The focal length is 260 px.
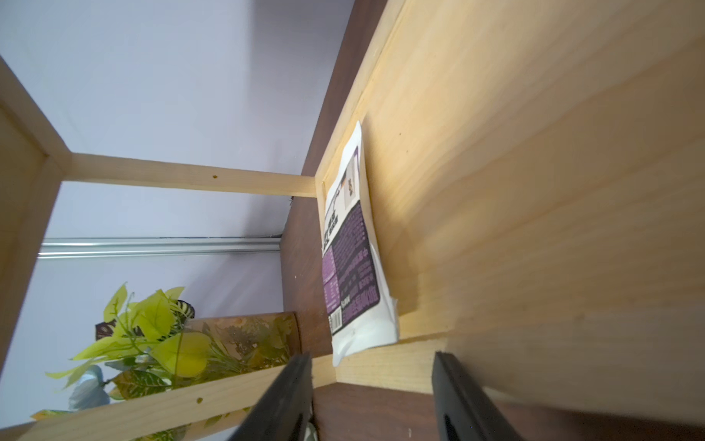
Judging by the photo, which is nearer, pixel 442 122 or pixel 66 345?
pixel 442 122

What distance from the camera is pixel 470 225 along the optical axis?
9.4 centimetres

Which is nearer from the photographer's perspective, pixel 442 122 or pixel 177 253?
pixel 442 122

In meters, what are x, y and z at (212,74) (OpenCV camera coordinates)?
(-0.172, -0.168, 0.326)

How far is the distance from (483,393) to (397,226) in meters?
0.08

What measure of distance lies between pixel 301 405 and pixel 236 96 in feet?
1.23

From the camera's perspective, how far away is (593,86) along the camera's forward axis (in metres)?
0.06

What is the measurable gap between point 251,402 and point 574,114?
223 mm

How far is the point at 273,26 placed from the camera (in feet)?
0.95

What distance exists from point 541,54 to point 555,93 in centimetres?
1.2

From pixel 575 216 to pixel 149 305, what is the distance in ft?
1.59

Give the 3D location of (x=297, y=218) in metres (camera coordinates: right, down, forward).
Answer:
(-0.101, -0.003, 0.485)

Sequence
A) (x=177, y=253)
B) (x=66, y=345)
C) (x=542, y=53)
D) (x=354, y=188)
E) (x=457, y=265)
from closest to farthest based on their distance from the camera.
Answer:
(x=542, y=53) < (x=457, y=265) < (x=354, y=188) < (x=66, y=345) < (x=177, y=253)

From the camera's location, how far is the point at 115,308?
33.4 cm

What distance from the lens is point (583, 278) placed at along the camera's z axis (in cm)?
6.3

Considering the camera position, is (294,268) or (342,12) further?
(294,268)

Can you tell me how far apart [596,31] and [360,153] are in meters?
0.11

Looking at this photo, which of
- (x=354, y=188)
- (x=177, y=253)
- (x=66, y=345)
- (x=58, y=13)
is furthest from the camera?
(x=177, y=253)

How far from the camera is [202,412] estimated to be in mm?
168

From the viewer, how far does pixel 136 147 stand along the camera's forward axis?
40.4 cm

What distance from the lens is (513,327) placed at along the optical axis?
3.10 inches

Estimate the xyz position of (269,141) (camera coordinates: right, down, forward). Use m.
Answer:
(-0.138, -0.123, 0.437)

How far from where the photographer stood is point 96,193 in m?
0.47
